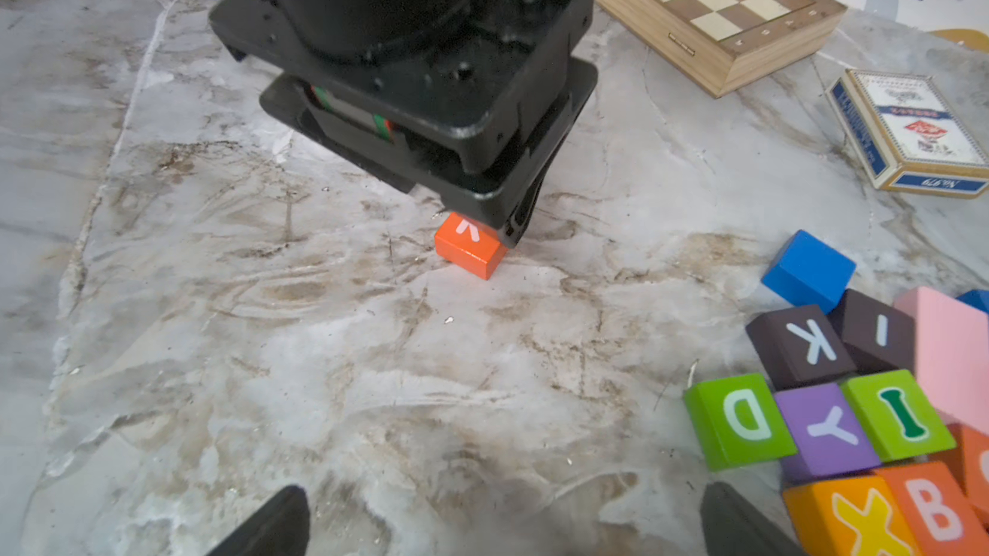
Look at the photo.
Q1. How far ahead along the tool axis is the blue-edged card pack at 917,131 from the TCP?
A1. approximately 19.4 cm

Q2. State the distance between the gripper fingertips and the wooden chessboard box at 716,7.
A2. approximately 33.2 cm

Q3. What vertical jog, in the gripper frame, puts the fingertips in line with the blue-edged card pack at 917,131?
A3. 5.2 cm up

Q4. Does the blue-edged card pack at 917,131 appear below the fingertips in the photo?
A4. no

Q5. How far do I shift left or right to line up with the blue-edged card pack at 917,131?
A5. 24.7 cm right

